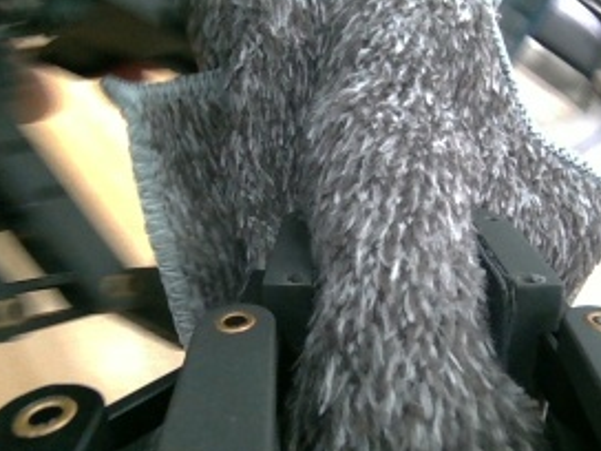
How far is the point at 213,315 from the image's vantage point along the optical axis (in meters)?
0.07

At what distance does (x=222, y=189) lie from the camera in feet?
0.36

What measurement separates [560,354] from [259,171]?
2.70 inches

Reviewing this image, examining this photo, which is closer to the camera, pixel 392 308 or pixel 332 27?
pixel 392 308

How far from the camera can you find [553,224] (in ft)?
0.33

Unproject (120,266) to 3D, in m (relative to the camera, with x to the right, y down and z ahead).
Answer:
(-0.037, 0.009, 0.106)

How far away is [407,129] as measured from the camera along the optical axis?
0.270ft

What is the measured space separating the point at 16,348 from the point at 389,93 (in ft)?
0.64

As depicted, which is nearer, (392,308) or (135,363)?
(392,308)

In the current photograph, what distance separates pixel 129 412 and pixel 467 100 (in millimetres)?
80

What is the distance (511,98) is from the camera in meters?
0.10

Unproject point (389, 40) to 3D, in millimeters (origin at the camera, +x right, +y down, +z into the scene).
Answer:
(17, -36, 90)

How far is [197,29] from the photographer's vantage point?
0.12 meters

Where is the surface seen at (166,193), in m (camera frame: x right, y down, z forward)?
(-0.029, -0.007, 0.110)

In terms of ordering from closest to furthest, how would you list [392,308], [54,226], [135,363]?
[392,308] < [54,226] < [135,363]

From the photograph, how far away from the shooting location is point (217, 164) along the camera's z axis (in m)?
0.11

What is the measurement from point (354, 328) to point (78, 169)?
26.3cm

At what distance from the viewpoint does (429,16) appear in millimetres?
92

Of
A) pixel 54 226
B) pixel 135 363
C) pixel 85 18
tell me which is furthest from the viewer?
pixel 135 363

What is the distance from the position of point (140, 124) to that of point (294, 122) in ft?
0.11

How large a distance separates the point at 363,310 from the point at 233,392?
0.069 ft

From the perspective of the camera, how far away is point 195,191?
0.363 ft

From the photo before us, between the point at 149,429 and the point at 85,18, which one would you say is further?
the point at 85,18
